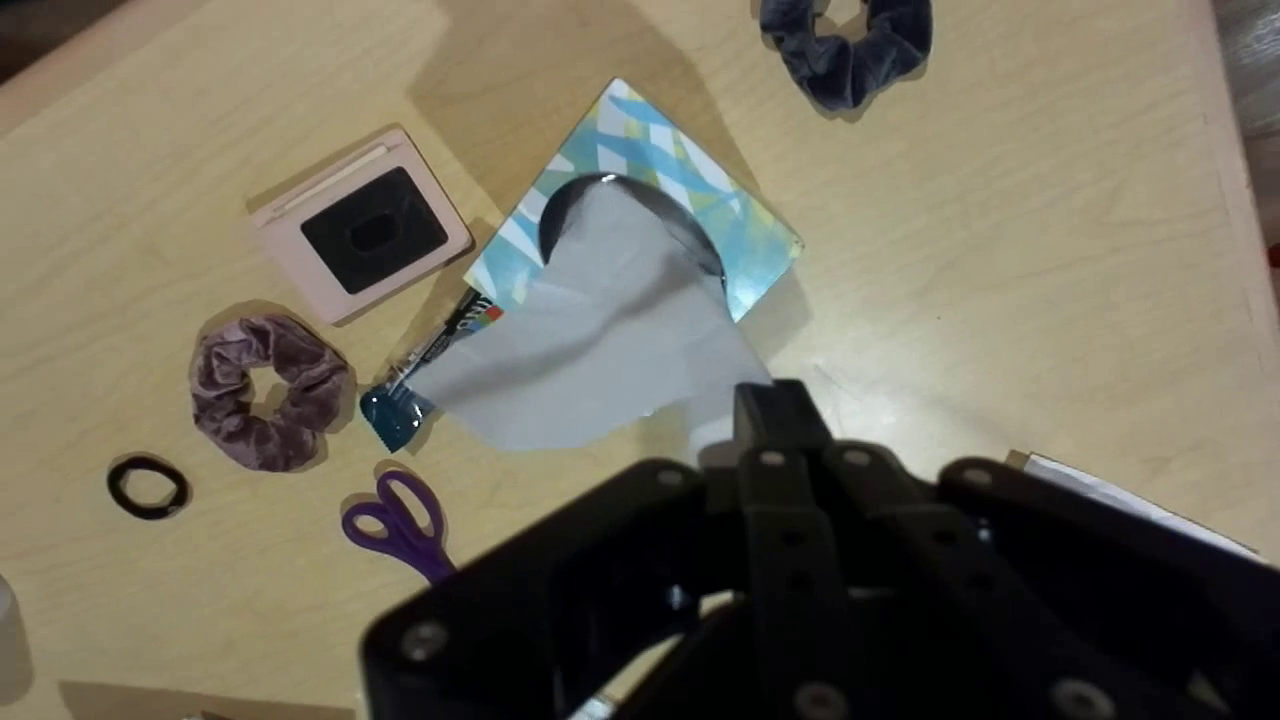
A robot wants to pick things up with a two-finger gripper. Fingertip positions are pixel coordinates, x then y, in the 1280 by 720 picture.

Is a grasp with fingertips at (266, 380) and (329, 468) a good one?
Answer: Yes

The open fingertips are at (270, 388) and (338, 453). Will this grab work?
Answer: Yes

